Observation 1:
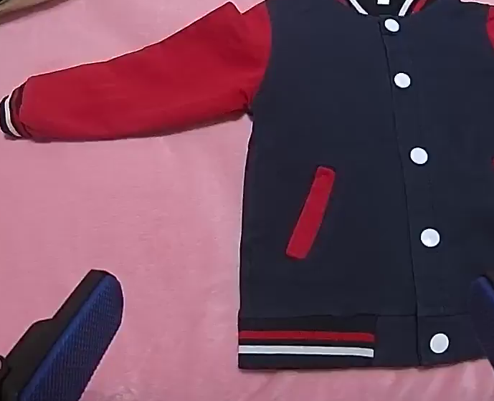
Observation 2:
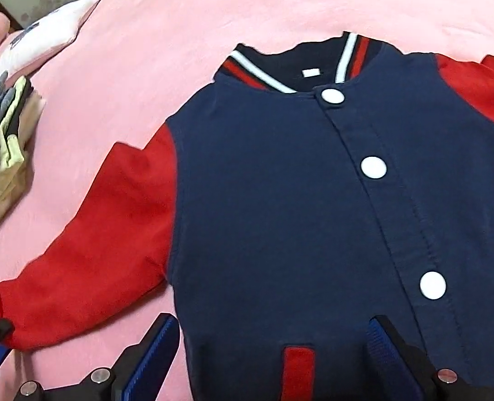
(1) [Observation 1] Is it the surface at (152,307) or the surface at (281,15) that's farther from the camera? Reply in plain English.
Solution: Between the surface at (281,15) and the surface at (152,307), the one that lies farther from the camera is the surface at (281,15).
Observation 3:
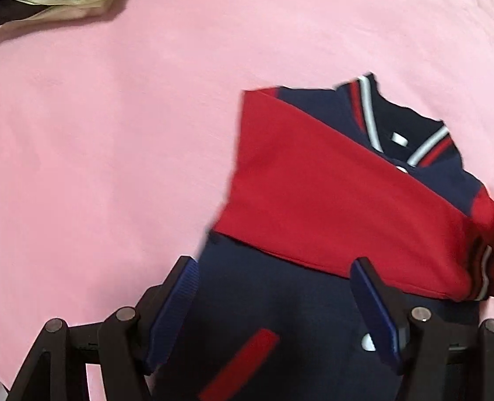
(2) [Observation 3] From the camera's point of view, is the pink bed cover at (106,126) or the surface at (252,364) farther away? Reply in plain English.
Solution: Ranking the surface at (252,364) and the pink bed cover at (106,126) by depth, the farther comes out as the pink bed cover at (106,126).
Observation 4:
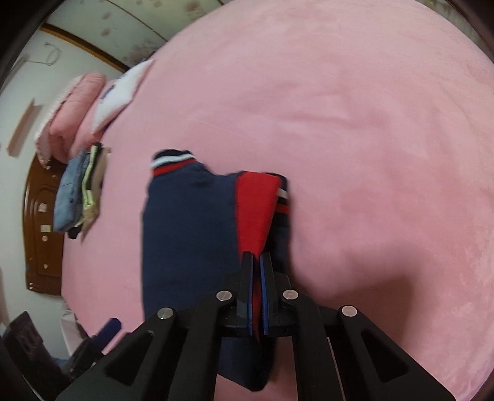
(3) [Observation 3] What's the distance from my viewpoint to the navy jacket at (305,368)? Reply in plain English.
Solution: In camera coordinates, the navy jacket at (305,368) has a depth of 187 millimetres.
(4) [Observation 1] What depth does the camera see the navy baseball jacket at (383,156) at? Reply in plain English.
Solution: From the lens, the navy baseball jacket at (383,156) is about 466 millimetres away.
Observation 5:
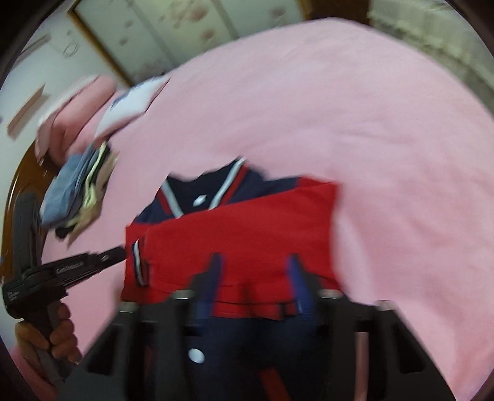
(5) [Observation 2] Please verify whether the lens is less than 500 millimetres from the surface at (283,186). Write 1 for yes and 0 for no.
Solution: 1
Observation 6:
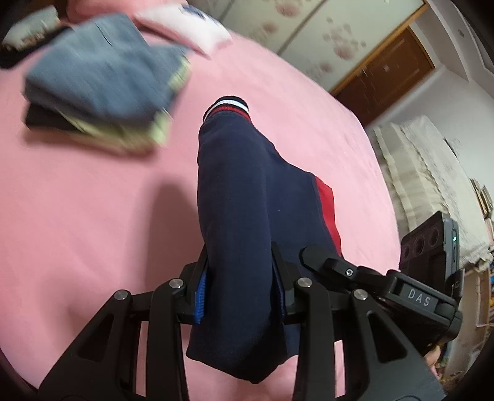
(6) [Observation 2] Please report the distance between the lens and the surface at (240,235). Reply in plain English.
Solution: In camera coordinates, the surface at (240,235) has a depth of 201 millimetres.
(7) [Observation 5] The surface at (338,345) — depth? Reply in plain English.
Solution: The distance between the lens and the surface at (338,345) is 52 millimetres.
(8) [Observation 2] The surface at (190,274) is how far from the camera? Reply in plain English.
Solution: The distance from the camera to the surface at (190,274) is 198 millimetres.
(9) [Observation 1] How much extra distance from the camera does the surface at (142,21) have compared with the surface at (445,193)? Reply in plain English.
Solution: The depth gap between the surface at (445,193) and the farther surface at (142,21) is 148 millimetres.
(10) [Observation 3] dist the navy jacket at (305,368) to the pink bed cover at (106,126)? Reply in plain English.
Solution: Going straight from the navy jacket at (305,368) to the pink bed cover at (106,126) covers 283 millimetres.
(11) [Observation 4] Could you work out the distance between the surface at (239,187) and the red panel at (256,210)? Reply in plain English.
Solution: The real-world distance between the surface at (239,187) and the red panel at (256,210) is approximately 21 millimetres.
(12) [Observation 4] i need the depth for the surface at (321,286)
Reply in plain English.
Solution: In camera coordinates, the surface at (321,286) has a depth of 115 millimetres.
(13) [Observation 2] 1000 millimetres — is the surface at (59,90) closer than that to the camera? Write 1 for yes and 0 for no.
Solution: 1
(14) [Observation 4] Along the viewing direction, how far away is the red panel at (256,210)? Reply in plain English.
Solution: The red panel at (256,210) is at a depth of 130 millimetres.
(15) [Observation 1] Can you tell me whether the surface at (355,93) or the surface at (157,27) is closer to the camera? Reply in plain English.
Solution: Of the two, the surface at (355,93) and the surface at (157,27), the one nearest the camera is the surface at (355,93).
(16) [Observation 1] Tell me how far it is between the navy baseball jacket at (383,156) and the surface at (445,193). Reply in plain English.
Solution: From the navy baseball jacket at (383,156) to the surface at (445,193) it is 80 millimetres.
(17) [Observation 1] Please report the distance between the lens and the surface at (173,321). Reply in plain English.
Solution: The distance between the camera and the surface at (173,321) comes out to 449 millimetres.
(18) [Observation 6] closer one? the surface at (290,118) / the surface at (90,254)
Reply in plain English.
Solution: Between the surface at (290,118) and the surface at (90,254), the lens is nearest to the surface at (90,254).
